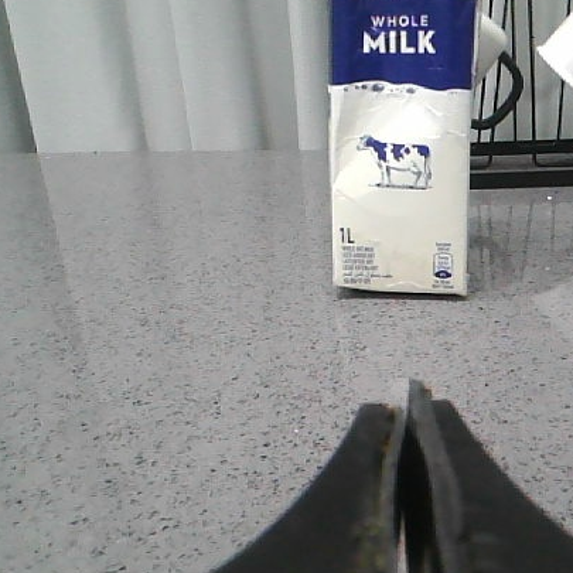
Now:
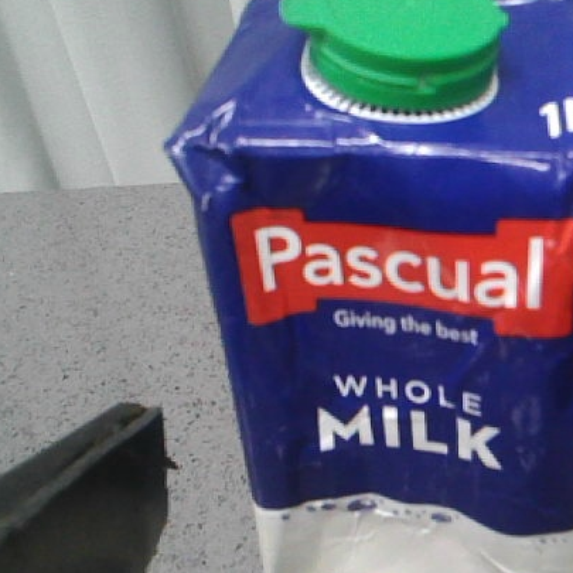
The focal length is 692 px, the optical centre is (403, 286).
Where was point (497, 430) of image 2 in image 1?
[433, 31]
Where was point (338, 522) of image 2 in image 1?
[367, 98]
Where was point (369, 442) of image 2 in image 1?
[383, 51]
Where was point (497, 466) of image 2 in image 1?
[433, 51]
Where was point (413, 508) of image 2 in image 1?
[399, 87]
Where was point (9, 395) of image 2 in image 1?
[139, 216]
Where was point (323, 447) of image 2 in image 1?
[364, 51]
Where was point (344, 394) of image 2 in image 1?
[375, 25]
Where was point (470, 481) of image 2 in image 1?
[423, 65]
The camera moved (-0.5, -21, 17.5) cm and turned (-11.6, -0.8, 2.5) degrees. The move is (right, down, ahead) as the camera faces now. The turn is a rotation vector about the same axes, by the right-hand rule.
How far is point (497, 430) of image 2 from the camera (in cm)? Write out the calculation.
Same point in image 1: (433, 31)
Lens distortion: small
Corrected for the turn = (433, 31) rotated by (11.6, 0.8, -2.5) degrees = (431, -145)
Parallax in y = -145 − 430 = -575 px
Pixels from centre = -145 − 286 = -431 px
Depth = (focal length × move down − pixels from centre × move ahead) / parallax = (692 × (-21) − (-431) × 17.5) / (-575) = (-14532 − (-7542.5)) / (-575) = -6989.5 / (-575) = 12.2 cm
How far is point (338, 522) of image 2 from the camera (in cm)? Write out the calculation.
Same point in image 1: (367, 98)
Lens distortion: small
Corrected for the turn = (367, 98) rotated by (11.6, 0.8, -2.5) degrees = (362, -62)
Parallax in y = -62 − 522 = -584 px
Pixels from centre = -62 − 286 = -348 px
Depth = (focal length × move down − pixels from centre × move ahead) / parallax = (692 × (-21) − (-348) × 17.5) / (-584) = (-14532 − (-6090)) / (-584) = -8442 / (-584) = 14.5 cm
